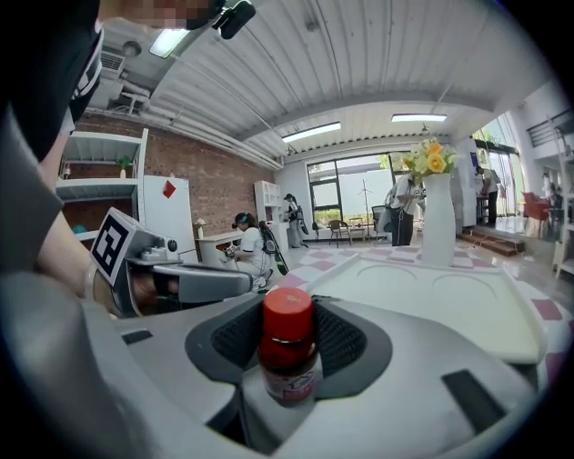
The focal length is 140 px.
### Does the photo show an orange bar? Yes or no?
No

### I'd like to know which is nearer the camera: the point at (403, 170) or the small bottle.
The small bottle is closer to the camera.

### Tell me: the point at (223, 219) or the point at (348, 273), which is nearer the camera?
The point at (348, 273).

